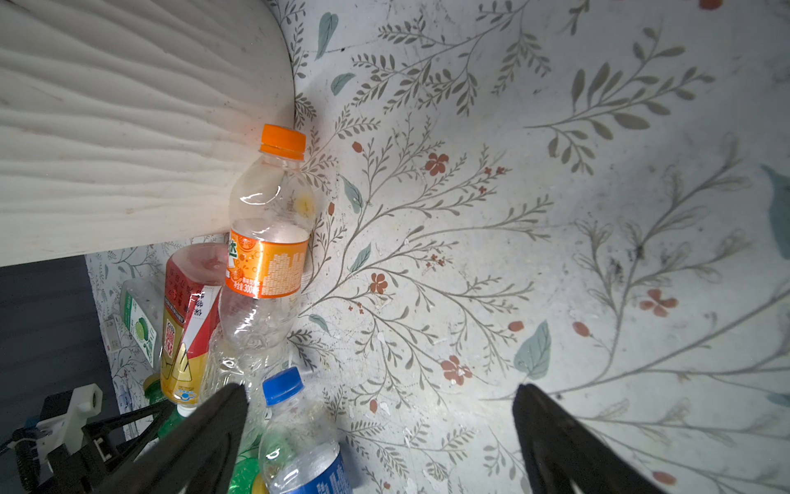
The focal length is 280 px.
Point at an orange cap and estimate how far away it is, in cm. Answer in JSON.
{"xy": [284, 141], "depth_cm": 18.9}
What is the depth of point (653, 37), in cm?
12.1
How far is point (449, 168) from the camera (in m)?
0.17
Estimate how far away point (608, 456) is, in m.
0.07
